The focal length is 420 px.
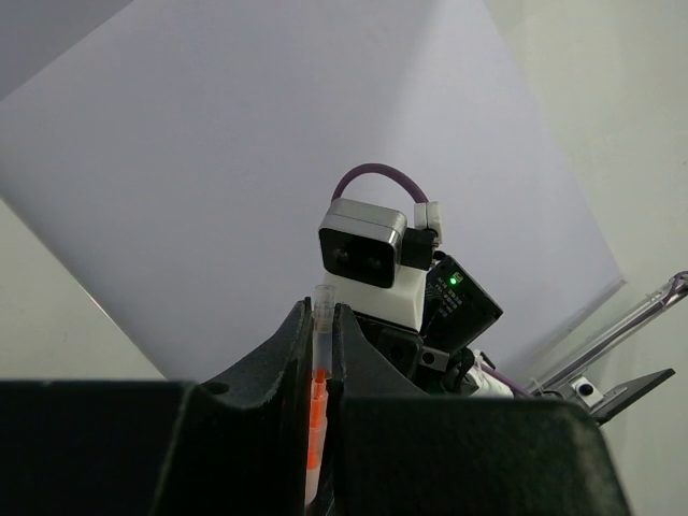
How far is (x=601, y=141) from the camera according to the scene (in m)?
0.860

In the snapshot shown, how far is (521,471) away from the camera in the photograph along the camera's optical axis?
3.0 centimetres

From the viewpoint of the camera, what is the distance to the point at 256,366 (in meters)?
0.088

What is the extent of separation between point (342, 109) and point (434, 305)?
1.856 feet

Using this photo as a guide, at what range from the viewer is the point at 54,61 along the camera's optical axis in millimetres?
685

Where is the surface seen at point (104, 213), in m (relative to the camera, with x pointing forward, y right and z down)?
(0.735, -0.419, -0.083)

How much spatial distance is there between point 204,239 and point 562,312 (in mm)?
749

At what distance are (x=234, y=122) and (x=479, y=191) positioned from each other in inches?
18.83

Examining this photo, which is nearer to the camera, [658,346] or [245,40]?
[245,40]

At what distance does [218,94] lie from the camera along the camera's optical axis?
0.726 metres

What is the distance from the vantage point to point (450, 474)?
0.099 ft

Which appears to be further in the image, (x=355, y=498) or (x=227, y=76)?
(x=227, y=76)

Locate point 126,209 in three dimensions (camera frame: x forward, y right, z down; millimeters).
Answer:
(739, -382, -91)

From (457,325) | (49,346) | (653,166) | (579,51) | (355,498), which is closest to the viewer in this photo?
(355,498)

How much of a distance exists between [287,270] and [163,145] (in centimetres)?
30.9

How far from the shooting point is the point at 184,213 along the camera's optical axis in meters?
0.753

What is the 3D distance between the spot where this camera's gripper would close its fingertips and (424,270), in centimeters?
9.1

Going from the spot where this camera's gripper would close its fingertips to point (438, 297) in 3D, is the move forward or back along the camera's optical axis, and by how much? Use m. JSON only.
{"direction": "forward", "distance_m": 0.137}

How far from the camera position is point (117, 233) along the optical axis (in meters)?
0.744

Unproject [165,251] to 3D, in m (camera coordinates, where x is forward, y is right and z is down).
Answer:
(0.761, -0.322, -0.018)

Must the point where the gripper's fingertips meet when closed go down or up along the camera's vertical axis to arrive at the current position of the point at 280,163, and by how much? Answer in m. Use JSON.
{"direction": "up", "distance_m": 0.193}

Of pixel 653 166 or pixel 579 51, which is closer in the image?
pixel 579 51

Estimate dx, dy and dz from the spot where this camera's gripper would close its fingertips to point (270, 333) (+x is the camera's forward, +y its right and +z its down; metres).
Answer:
(0.664, -0.133, 0.123)

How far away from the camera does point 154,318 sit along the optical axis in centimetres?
77.9

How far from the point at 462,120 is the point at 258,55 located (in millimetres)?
390

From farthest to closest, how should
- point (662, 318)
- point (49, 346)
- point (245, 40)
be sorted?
point (662, 318)
point (245, 40)
point (49, 346)

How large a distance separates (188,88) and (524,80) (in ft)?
2.028
